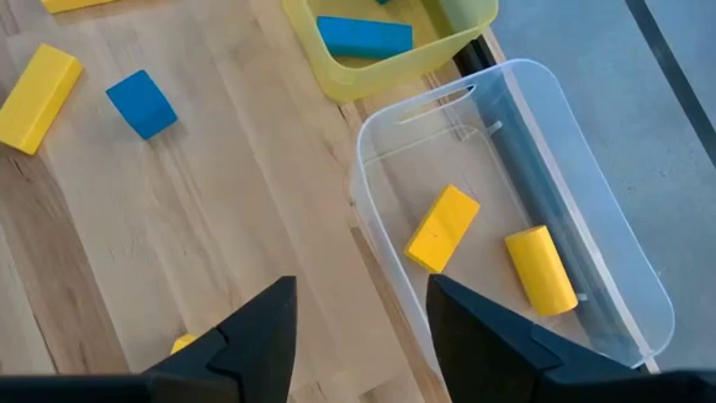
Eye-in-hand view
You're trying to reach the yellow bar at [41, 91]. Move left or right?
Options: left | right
left
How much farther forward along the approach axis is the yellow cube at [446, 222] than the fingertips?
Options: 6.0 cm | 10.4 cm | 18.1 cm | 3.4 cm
18.1 cm
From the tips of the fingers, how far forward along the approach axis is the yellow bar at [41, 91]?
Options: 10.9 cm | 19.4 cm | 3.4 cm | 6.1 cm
19.4 cm
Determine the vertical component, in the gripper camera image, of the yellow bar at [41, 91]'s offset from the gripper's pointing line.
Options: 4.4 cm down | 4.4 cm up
4.4 cm up
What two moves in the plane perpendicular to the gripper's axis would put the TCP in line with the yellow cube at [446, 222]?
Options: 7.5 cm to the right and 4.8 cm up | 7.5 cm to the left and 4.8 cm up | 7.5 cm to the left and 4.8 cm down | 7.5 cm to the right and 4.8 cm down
7.5 cm to the right and 4.8 cm down
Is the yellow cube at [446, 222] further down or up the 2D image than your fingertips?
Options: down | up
up
